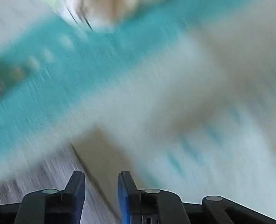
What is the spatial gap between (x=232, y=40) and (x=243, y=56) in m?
0.02

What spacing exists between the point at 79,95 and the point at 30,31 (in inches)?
3.26

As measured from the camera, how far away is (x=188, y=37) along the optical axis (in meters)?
0.26

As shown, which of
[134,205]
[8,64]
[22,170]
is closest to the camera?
[134,205]

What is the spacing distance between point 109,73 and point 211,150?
0.10 metres

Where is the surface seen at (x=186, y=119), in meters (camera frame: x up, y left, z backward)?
(-0.005, -0.037, -0.216)

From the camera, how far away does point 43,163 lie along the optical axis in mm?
182

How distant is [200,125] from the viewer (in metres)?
0.21

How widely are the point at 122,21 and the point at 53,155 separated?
0.451ft

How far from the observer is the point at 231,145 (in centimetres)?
21.0

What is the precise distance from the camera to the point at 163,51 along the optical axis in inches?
9.57

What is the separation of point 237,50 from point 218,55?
0.93 inches

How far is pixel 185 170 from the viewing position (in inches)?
7.75

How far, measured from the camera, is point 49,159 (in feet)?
0.61

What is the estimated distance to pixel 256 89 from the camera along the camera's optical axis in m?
0.24

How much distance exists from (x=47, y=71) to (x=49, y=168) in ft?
0.27

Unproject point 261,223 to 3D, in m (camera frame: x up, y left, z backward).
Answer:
(-0.032, -0.038, -0.076)

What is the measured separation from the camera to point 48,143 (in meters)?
0.19

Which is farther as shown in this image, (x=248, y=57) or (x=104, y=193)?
(x=248, y=57)

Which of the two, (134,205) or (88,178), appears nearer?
(134,205)

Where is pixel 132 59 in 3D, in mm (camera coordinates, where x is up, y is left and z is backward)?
(43, 4, -235)

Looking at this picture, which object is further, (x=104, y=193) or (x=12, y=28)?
(x=12, y=28)

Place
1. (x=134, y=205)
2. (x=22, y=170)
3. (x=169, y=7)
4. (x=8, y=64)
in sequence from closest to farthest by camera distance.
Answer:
1. (x=134, y=205)
2. (x=22, y=170)
3. (x=8, y=64)
4. (x=169, y=7)
